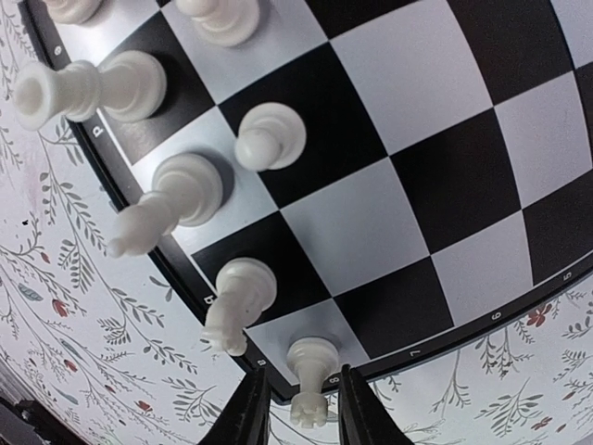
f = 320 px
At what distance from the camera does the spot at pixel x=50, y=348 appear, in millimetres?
152 millimetres

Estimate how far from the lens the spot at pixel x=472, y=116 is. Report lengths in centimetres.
6.8 centimetres

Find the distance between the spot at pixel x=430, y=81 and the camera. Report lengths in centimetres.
6.6 centimetres

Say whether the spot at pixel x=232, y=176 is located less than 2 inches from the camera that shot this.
no

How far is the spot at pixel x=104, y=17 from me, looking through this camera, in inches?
2.5 inches

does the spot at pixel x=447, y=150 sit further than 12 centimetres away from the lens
no

